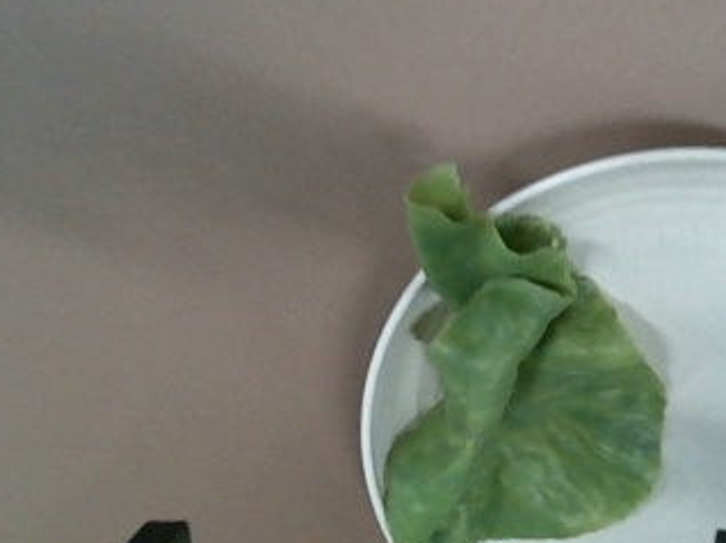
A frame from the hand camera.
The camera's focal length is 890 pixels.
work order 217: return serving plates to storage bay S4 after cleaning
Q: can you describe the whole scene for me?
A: a pale round plate sits on a plain brownish-grey surface and is cut off by the right and bottom edges of the view. a folded, wrinkled green leaf rests on it, with its top end poking past the rim. soft shadows fall across the surface, and small dark gripper tips show at the bottom corners.
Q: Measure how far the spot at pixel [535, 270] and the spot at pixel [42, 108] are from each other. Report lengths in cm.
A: 16.7
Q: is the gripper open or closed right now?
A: it looks open, with its dark tips far apart at the bottom corners.
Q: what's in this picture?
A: a crinkled green leaf that looks like lettuce is lying on a pale round plate, partly hanging over its rim.
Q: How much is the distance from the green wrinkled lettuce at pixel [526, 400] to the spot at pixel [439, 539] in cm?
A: 5.7
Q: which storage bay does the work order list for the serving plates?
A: it lists storage bay S4.
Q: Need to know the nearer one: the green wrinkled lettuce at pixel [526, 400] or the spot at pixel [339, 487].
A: green wrinkled lettuce at pixel [526, 400]
